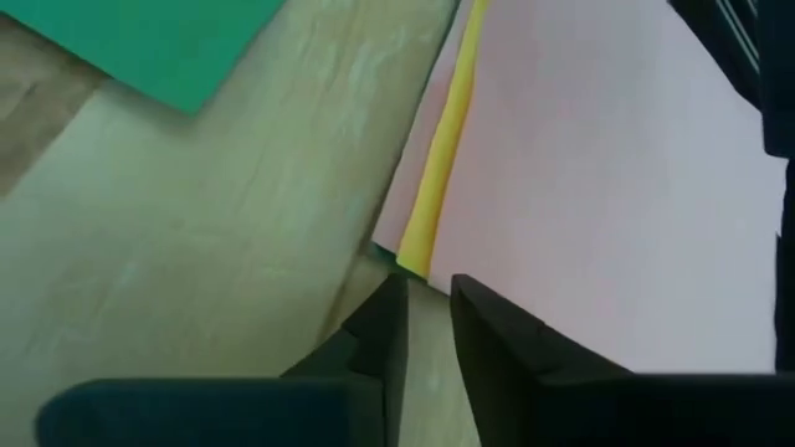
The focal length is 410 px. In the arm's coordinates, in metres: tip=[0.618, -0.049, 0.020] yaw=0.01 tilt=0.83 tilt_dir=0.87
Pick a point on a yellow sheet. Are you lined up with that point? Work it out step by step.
Yellow sheet: pixel (415, 252)
Going straight down, the gripper lands at: (400, 298)
Gap right in the picture ≈ 0.003 m
Gap up in the picture ≈ 0.014 m
Picture right, in the arm's axes = (cos(yaw), sin(yaw)) = (cos(0.01), sin(0.01)) = (1.000, 0.010)
Picture up, in the arm's axes = (-sin(yaw), cos(yaw)) = (-0.010, 1.000)
Move = gap right × picture right + gap up × picture up = 0.003 × (1.000, 0.010) + 0.014 × (-0.010, 1.000) = (0.003, 0.014) m
New position = tip + move = (0.618, -0.049) + (0.003, 0.014) = (0.621, -0.035) m
Distance to move = √(0.003² + 0.014²) = 0.014 m
Lined up (within 0.02 m)? 0.014 < 0.02, so yes
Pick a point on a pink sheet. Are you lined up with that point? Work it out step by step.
Pink sheet: pixel (611, 211)
Going straight down, the gripper lands at: (400, 298)
Gap right in the picture ≈ 0.119 m
Gap up in the picture ≈ 0.046 m
Picture right, in the arm's axes = (cos(yaw), sin(yaw)) = (cos(0.01), sin(0.01)) = (1.000, 0.010)
Picture up, in the arm's axes = (-sin(yaw), cos(yaw)) = (-0.010, 1.000)
Move = gap right × picture right + gap up × picture up = 0.119 × (1.000, 0.010) + 0.046 × (-0.010, 1.000) = (0.119, 0.047) m
New position = tip + move = (0.618, -0.049) + (0.119, 0.047) = (0.737, -0.002) m
Distance to move = √(0.119² + 0.047²) = 0.128 m
Lined up (within 0.02 m)? 0.128 ≥ 0.02, so no
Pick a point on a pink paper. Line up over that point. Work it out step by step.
Pink paper: pixel (399, 204)
Going straight down, the gripper lands at: (400, 298)
Gap right in the picture ≈ -0.003 m
Gap up in the picture ≈ 0.029 m
Picture right, in the arm's axes = (cos(yaw), sin(yaw)) = (cos(0.01), sin(0.01)) = (1.000, 0.010)
Picture up, in the arm's axes = (-sin(yaw), cos(yaw)) = (-0.010, 1.000)
Move = gap right × picture right + gap up × picture up = -0.003 × (1.000, 0.010) + 0.029 × (-0.010, 1.000) = (-0.003, 0.029) m
New position = tip + move = (0.618, -0.049) + (-0.003, 0.029) = (0.615, -0.020) m
Distance to move = √((-0.003)² + 0.029²) = 0.029 m
Lined up before moving (within 0.02 m)? 0.029 ≥ 0.02, so no
